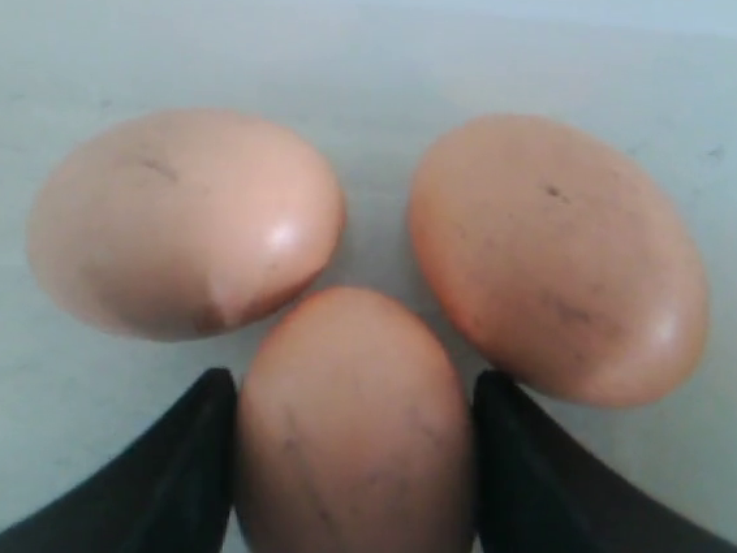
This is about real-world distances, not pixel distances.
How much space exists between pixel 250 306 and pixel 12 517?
8.1cm

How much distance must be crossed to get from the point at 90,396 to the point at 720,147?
149 millimetres

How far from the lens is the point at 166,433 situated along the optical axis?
0.303ft

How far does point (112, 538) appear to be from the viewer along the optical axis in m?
0.068

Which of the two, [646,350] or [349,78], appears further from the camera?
[349,78]

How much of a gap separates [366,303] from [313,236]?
15mm

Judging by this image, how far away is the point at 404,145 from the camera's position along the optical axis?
144mm

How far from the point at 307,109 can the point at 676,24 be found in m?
0.085

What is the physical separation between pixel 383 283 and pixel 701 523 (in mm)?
80

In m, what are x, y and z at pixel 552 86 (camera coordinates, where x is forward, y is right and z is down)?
(0.144, 0.042, -0.043)

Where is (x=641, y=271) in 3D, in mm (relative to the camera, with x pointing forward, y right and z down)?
(96, 40, -1)

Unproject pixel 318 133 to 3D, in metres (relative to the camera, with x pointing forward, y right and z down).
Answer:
(0.144, -0.011, -0.033)

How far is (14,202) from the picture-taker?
0.480 ft

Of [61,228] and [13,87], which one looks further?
[13,87]

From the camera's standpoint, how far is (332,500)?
89 mm

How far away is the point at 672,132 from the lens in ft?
0.469

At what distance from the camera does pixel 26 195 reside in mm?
146

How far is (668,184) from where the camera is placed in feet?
0.466

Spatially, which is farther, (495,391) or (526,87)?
(526,87)

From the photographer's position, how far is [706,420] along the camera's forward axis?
0.137 m
